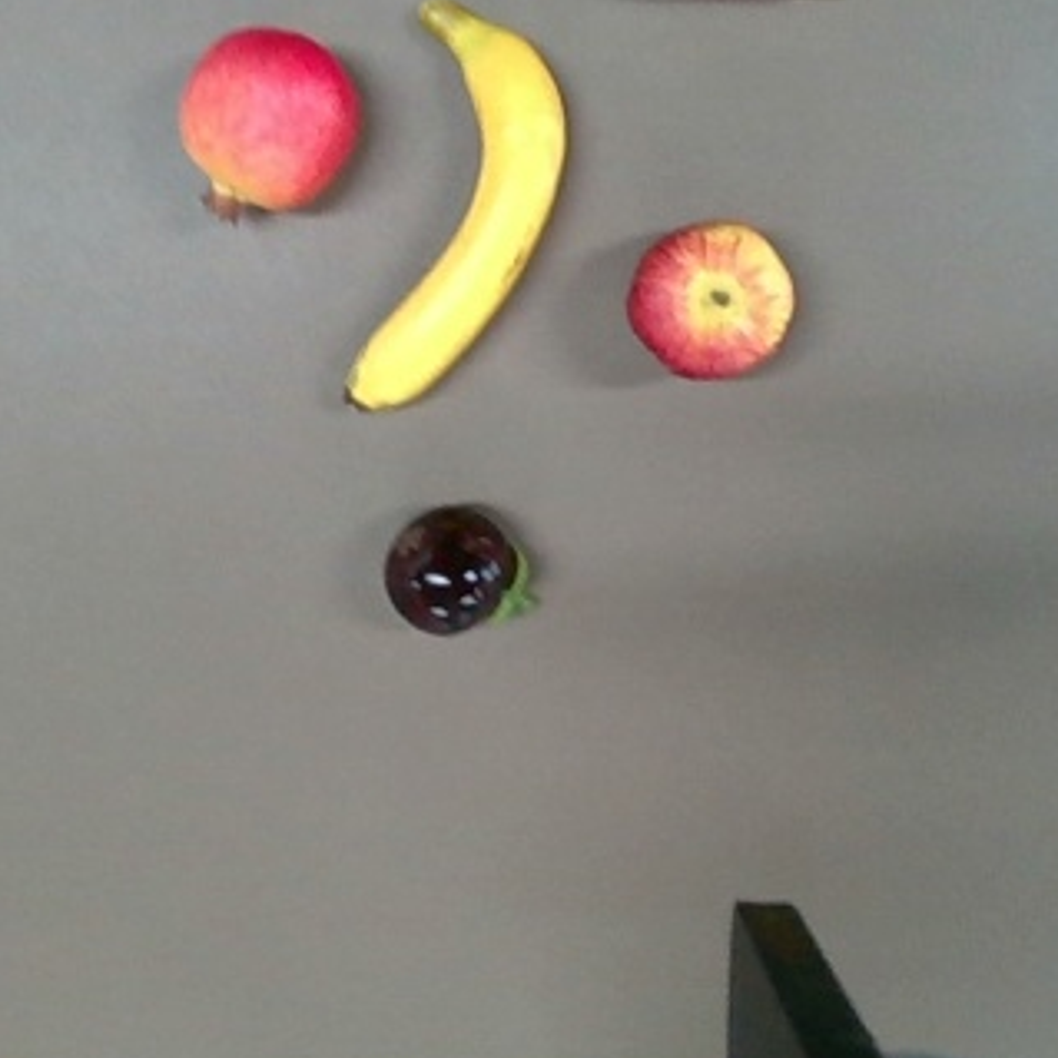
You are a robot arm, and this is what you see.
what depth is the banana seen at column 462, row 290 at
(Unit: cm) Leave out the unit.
58.4
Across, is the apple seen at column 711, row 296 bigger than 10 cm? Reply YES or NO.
NO
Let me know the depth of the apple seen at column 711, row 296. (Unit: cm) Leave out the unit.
55.0
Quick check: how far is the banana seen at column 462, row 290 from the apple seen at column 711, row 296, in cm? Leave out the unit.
11.1
